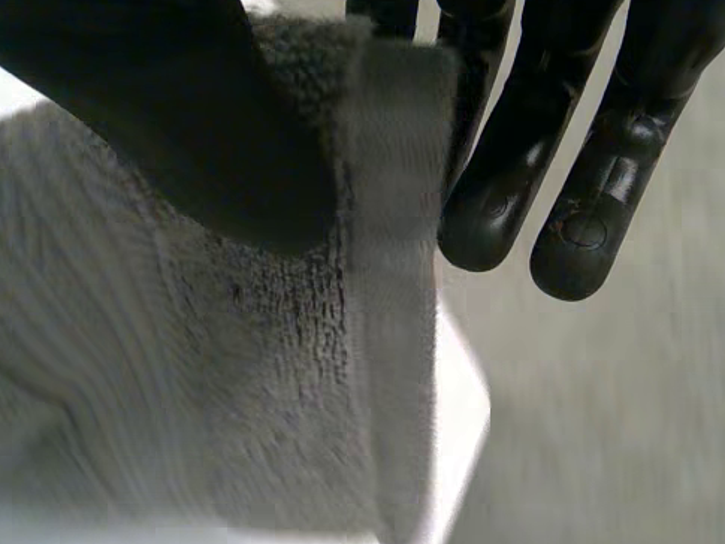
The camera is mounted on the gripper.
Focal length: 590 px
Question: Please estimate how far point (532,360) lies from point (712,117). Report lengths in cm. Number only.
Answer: 30.3

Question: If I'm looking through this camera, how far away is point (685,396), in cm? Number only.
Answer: 59.7

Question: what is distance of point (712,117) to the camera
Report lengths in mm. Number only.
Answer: 516

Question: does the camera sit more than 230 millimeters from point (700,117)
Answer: Yep

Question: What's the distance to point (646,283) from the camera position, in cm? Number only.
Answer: 58.0

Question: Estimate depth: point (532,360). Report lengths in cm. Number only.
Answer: 65.3

